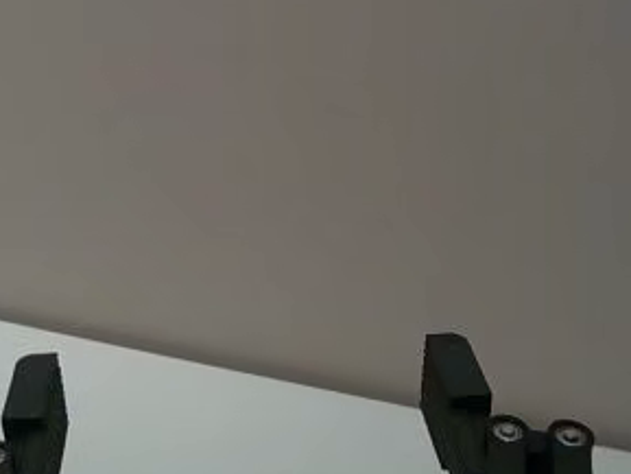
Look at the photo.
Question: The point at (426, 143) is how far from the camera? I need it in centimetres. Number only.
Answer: 44

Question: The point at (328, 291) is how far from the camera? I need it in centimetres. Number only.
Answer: 48

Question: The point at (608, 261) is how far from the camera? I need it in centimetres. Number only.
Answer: 45

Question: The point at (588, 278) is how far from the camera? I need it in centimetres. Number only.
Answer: 46

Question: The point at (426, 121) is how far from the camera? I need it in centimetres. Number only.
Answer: 43

